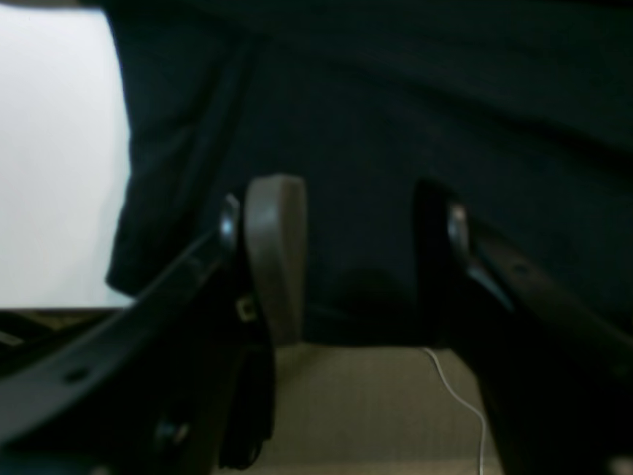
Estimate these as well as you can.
| lens-to-point 566,85 distance | 143 mm |
| closest between point 146,110 and point 348,418 | point 146,110 |
| point 195,117 camera distance | 146 mm |
| point 416,159 range from camera | 145 mm |
| distance camera to point 333,117 | 147 mm |
| point 278,115 z-depth | 147 mm |
